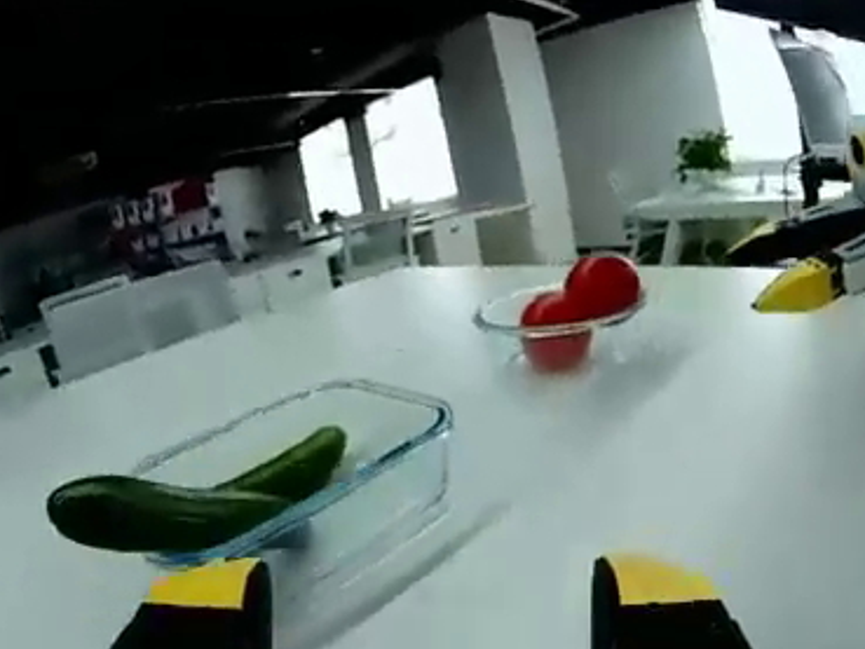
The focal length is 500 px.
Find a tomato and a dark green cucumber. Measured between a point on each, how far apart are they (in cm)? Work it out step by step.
Tomato: pixel (603, 284), depth ≈ 40.2 cm
Dark green cucumber: pixel (109, 511), depth ≈ 15.2 cm
Offset across the image ≈ 29.1 cm
Depth offset = 40.2 − 15.2 = 25.0 cm
Straight-line distance = √(offset across the image² + depth offset²) = √(29.1² + 25.0²) = 38.4 cm
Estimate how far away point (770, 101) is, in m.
3.191
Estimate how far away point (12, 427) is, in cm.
58.7
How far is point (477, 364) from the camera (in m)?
0.521
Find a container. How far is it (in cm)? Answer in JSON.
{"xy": [327, 549], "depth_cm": 26.3}
